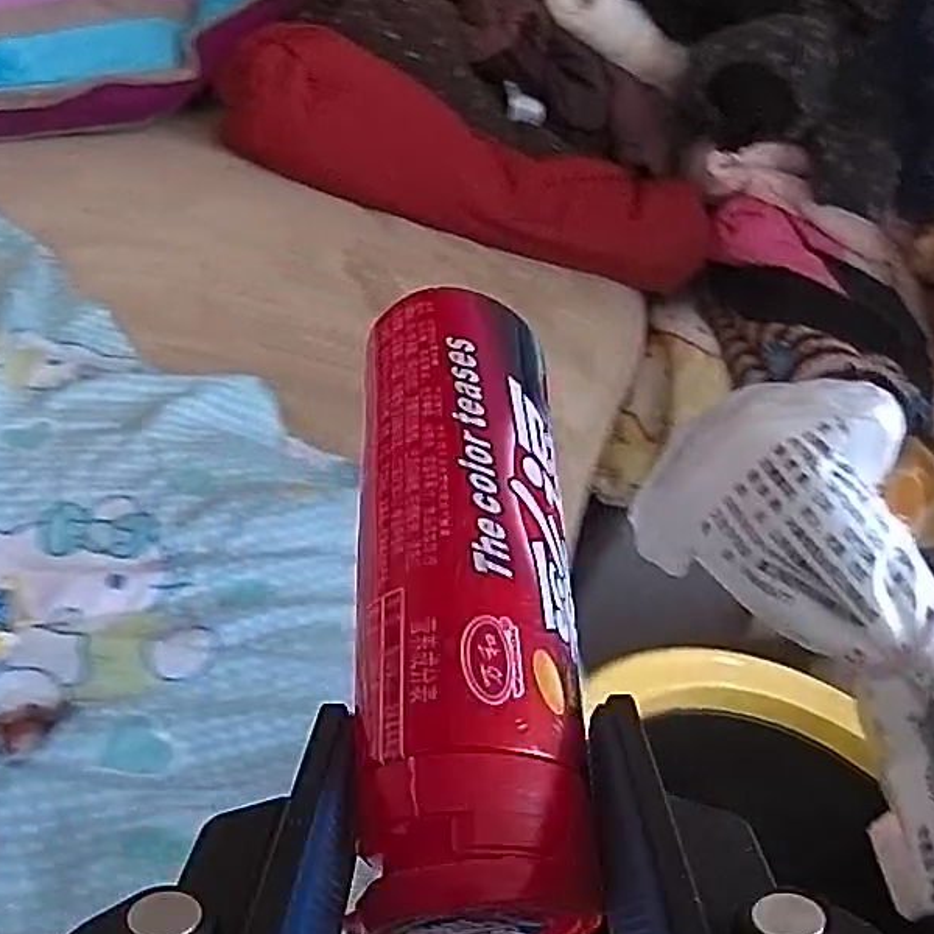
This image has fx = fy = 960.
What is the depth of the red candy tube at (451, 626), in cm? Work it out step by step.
Physical size ≈ 2.6 cm
Edge pixels: (357, 626), (575, 628)
Apparent size = √((575 - 357)² + (628 - 626)²) = 218 px
Depth = focal length · physical size / apparent size = 960 · 2.6 / 218 = 11.4 cm
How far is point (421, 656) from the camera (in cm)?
10.9
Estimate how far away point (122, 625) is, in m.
0.342
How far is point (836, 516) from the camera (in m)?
0.226
